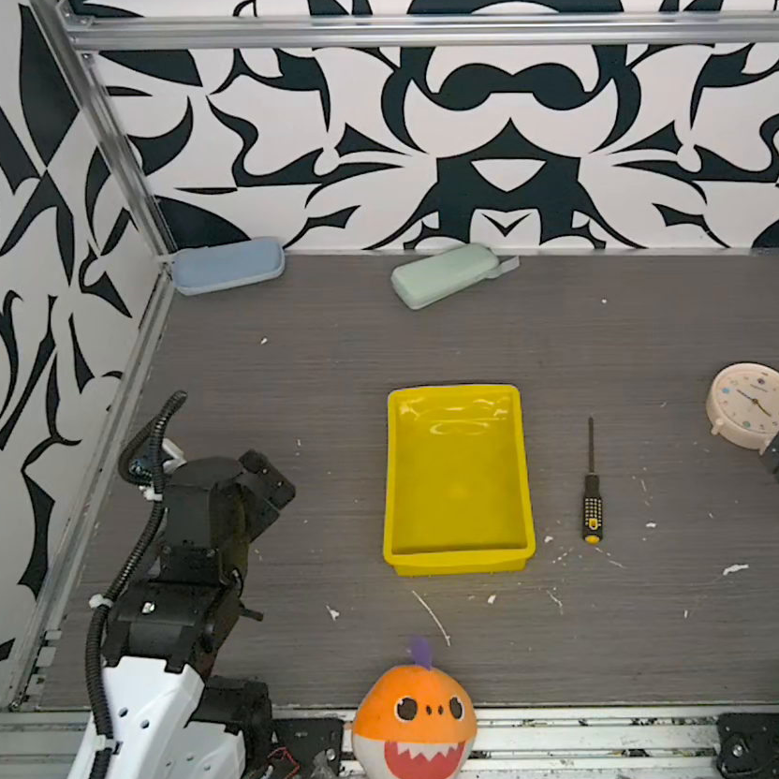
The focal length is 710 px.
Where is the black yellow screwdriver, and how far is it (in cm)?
(592, 505), 91.3 cm
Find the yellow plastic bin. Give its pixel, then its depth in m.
(457, 501), 0.938 m
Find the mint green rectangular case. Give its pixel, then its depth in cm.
(419, 285), 116.4 cm
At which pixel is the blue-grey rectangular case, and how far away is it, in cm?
(210, 268), 119.0 cm
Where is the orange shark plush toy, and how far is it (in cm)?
(414, 727), 69.4 cm
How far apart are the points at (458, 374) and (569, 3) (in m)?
0.550
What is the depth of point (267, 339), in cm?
112.2
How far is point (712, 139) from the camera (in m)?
1.112
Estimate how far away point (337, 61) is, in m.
1.007
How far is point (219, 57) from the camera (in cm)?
100.2
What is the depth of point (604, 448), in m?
0.994
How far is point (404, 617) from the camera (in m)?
0.852
